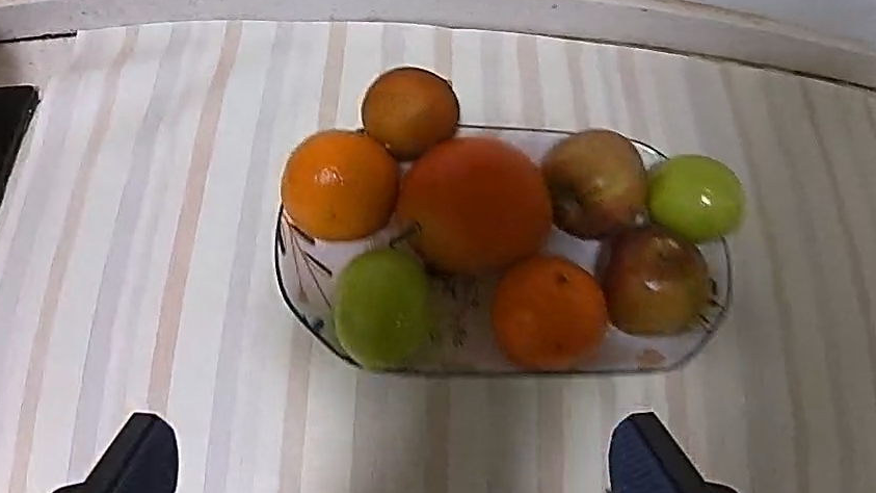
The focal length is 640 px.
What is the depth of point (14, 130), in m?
0.414
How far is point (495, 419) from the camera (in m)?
0.345
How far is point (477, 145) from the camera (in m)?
0.335
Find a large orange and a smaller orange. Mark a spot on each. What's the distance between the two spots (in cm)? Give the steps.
Large orange: at (475, 203), depth ~ 32.1 cm
Smaller orange: at (340, 182), depth ~ 33.0 cm
Offset in the image plane ~ 7.0 cm
Depth offset = 33.0 - 32.1 = 0.9 cm
Distance = sqrt(offset in the image plane**2 + depth offset**2) = sqrt(7.0**2 + 0.9**2) = 7.1 cm
